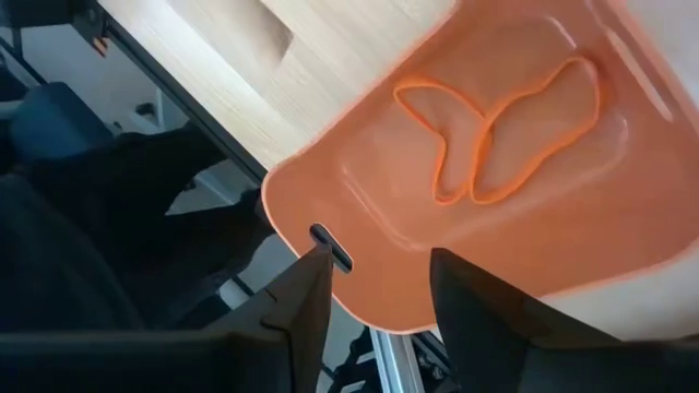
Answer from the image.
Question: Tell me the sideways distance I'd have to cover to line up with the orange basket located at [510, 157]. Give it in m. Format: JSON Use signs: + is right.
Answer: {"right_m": 0.065}

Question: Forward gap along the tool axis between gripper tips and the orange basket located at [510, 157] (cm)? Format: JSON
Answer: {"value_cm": 6.6}

